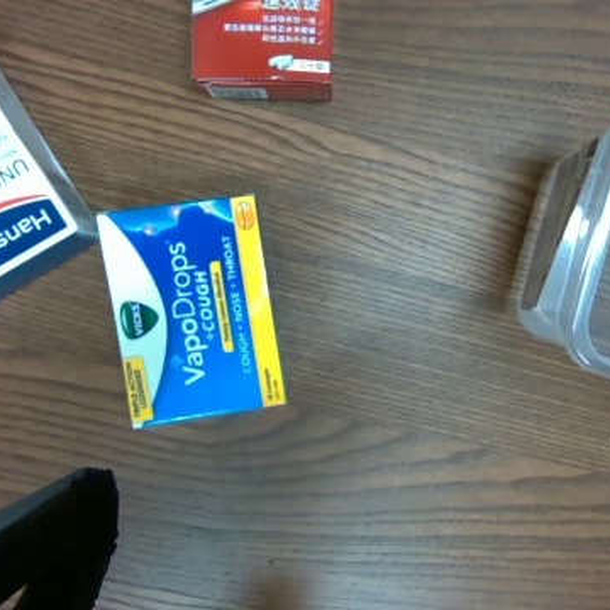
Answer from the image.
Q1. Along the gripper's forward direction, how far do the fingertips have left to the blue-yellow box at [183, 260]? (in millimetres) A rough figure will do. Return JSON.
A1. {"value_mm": 191}

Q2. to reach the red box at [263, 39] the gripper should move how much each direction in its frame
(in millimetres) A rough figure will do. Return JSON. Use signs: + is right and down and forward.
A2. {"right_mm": -57, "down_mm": -72, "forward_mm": 237}

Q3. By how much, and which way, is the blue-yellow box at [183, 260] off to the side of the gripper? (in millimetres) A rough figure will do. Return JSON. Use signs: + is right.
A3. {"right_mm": -98}

